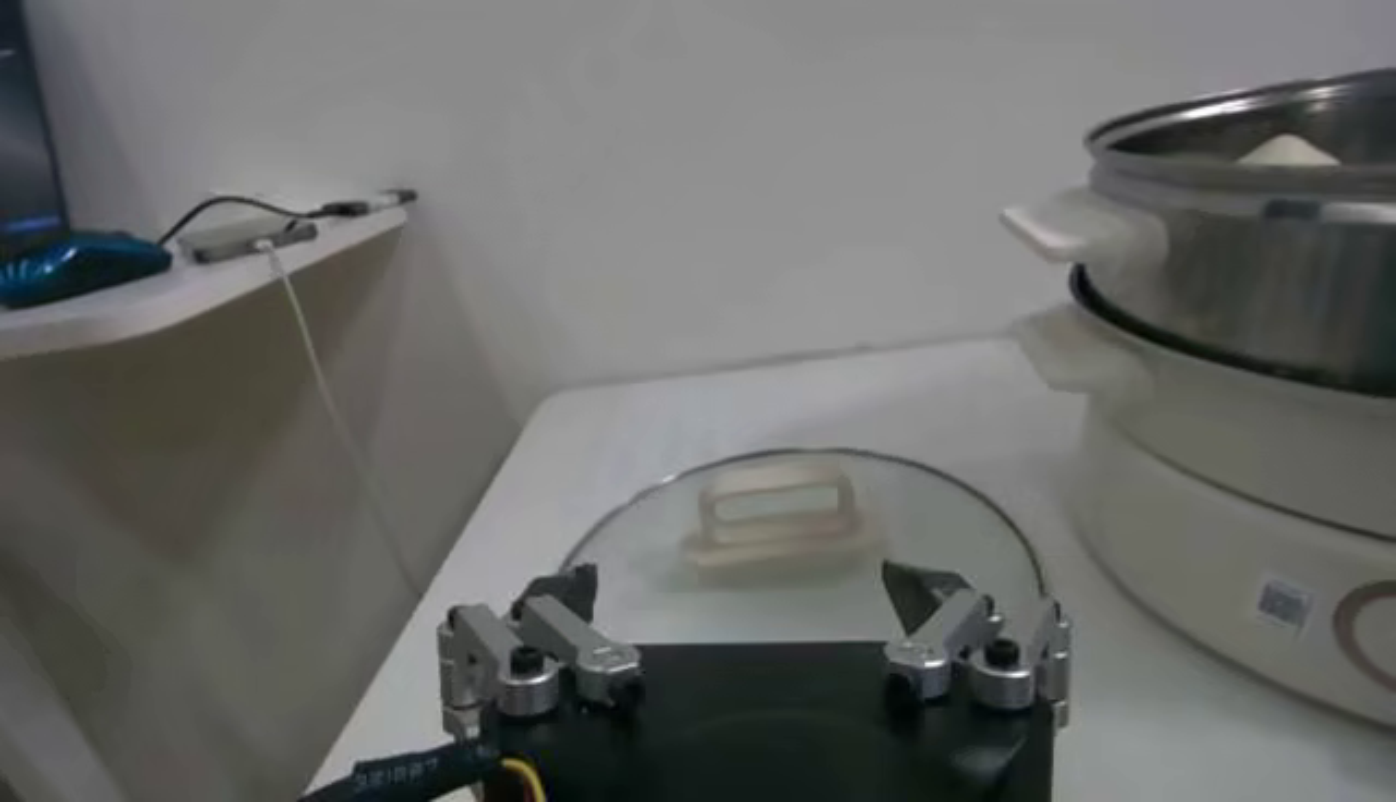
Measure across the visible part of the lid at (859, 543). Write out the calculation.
Physical size ≈ 28.3 cm
Edge pixels: (574, 549), (1025, 541)
Size in the image = √((1025 - 574)² + (549 - 541)²) = 451 px
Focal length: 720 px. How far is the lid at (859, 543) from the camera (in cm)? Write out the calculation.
Depth = focal length · physical size / size in the image = 720 · 28.3 / 451 = 45.2 cm
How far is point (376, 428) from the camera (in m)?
0.80
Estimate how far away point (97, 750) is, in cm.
104.7
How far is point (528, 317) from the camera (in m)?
0.74
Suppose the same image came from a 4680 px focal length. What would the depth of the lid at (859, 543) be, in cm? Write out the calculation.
Depth = focal length · physical size / size in the image = 4680 · 28.3 / 451 = 293.7 cm
